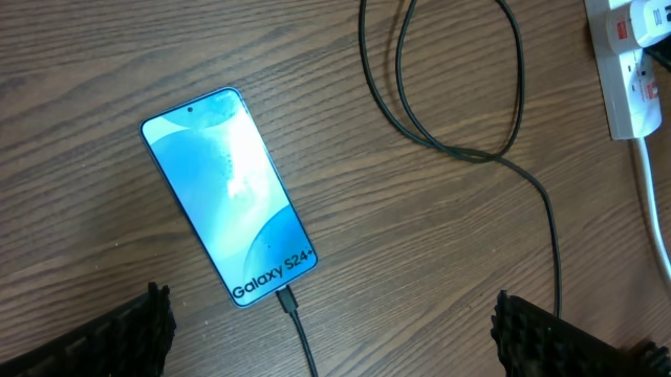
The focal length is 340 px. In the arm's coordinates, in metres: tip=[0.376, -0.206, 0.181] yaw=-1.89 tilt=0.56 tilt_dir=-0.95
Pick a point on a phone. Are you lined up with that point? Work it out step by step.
Phone: pixel (201, 136)
Where the gripper would land: (253, 227)
Error right in the image ≈ -0.038 m
Error up in the image ≈ 0.068 m
Image right, in the arm's axes = (cos(yaw), sin(yaw)) = (cos(-1.89), sin(-1.89)) = (-0.314, -0.949)
Image up, in the arm's axes = (-sin(yaw), cos(yaw)) = (0.949, -0.314)
Move = error right * image right + error up * image up = -0.038 * (-0.314, -0.949) + 0.068 * (0.949, -0.314) = (0.076, 0.015) m
Target = tip + move = (0.376, -0.206) + (0.076, 0.015) = (0.452, -0.191) m
Length of the move = sqrt(0.076^2 + 0.015^2) = 0.077 m
Lined up (within 0.02 m)? 0.077 >= 0.02, so no
